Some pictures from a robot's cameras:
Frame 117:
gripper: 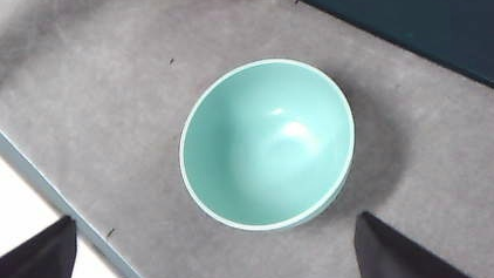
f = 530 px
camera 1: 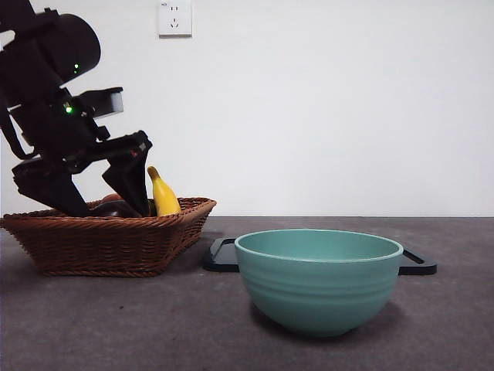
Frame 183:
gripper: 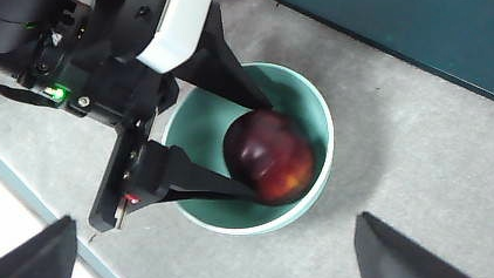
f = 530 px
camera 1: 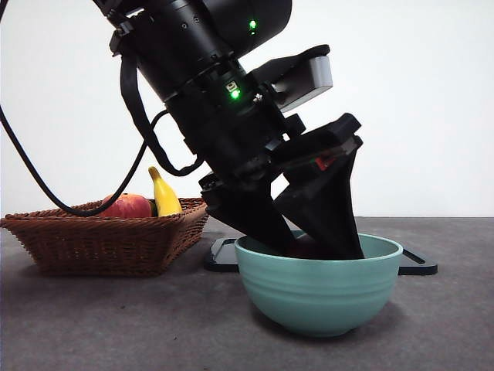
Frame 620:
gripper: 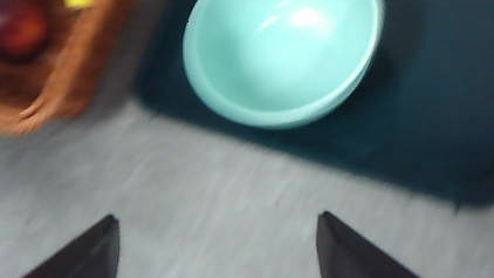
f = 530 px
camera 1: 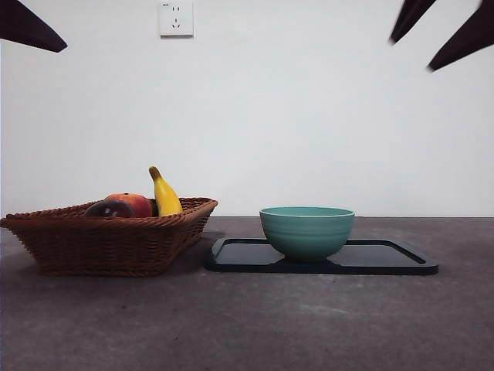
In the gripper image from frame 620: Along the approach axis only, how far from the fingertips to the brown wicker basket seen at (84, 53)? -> 258 millimetres.
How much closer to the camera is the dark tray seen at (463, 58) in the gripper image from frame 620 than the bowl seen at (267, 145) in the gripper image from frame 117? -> 76 millimetres.
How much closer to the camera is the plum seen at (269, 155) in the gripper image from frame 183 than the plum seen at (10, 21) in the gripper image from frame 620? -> 87 millimetres.
